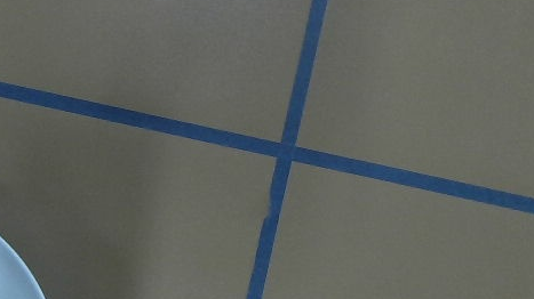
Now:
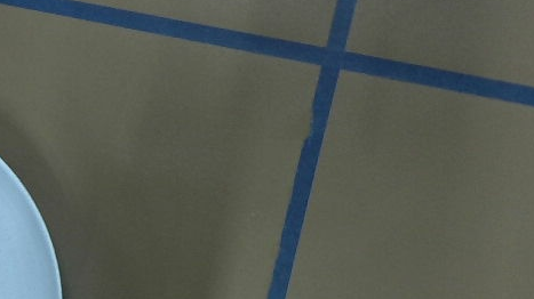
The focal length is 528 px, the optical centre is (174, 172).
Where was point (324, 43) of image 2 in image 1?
[278, 139]
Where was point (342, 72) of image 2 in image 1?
[293, 163]
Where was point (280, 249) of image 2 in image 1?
out of view
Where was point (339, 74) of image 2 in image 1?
[290, 165]
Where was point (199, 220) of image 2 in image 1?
[176, 288]
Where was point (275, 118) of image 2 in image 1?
[239, 200]
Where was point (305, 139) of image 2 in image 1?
[265, 218]
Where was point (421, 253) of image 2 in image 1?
out of view
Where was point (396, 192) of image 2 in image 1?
[337, 262]
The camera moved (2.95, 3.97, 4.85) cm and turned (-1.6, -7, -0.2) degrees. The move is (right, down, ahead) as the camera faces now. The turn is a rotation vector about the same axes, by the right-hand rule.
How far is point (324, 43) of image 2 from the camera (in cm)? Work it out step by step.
Same point in image 1: (278, 139)
Lens distortion: small
With the camera's turn undone = (278, 139) rotated by (1.6, 7, 0.2) degrees = (347, 123)
Disparity in y = 123 - 43 = 80 px
Pixels from centre = 123 - 172 = -49 px
Depth = (focal length * move down - pixels from centre * move ahead) / disparity = (528 * 3.97 - (-49) * 4.85) / 80 = (2096.16 - (-237.65)) / 80 = 2333.81 / 80 = 29.2 cm
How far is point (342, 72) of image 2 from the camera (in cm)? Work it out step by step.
Same point in image 1: (293, 163)
Lens distortion: small
With the camera's turn undone = (293, 163) rotated by (1.6, 7, 0.2) degrees = (363, 148)
Disparity in y = 148 - 72 = 76 px
Pixels from centre = 148 - 172 = -24 px
Depth = (focal length * move down - pixels from centre * move ahead) / disparity = (528 * 3.97 - (-24) * 4.85) / 76 = (2096.16 - (-116.4)) / 76 = 2212.56 / 76 = 29.1 cm
